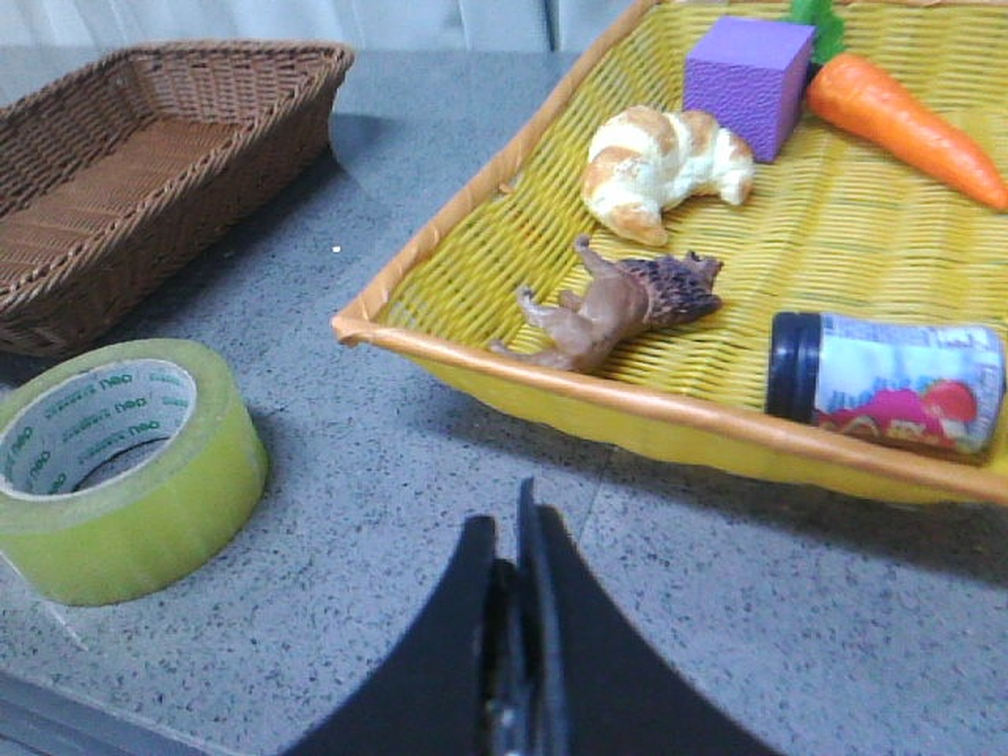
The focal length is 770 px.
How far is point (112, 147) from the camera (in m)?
0.633
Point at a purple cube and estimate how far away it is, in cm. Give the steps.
Location: (747, 66)
Edges: (686, 76), (801, 96)
Size in pixels = √((801 − 686)² + (96 − 76)²) = 117 px
Physical size ≈ 7.3 cm
Depth = focal length × physical size ÷ size in pixels = 770 × 7.3 ÷ 117 = 48.0 cm
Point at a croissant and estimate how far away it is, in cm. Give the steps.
Location: (652, 158)
Edges: (588, 206), (729, 132)
Size in pixels = √((729 − 588)² + (206 − 132)²) = 159 px
Physical size ≈ 9.4 cm
Depth = focal length × physical size ÷ size in pixels = 770 × 9.4 ÷ 159 = 45.5 cm
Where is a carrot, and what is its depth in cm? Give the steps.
Location: (852, 93)
Edges: (816, 74), (995, 168)
Size in pixels = √((995 − 816)² + (168 − 74)²) = 202 px
Physical size ≈ 11.7 cm
Depth = focal length × physical size ÷ size in pixels = 770 × 11.7 ÷ 202 = 44.6 cm
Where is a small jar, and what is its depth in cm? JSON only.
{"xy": [915, 386], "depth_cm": 28.2}
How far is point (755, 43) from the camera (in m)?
0.464
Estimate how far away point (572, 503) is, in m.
0.319
